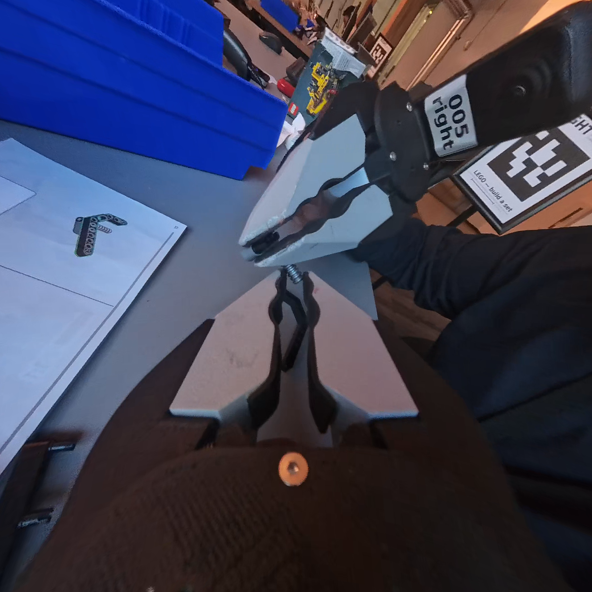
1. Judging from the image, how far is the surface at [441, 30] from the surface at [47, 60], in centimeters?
Roughly 722.5 centimeters
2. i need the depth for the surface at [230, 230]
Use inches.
Roughly 10.0 inches
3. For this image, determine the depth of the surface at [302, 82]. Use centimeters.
Roughly 55.1 centimeters
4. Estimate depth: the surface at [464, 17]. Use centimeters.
Roughly 443.4 centimeters
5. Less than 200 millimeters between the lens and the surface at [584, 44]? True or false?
True
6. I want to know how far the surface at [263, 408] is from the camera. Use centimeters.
Roughly 7.2 centimeters
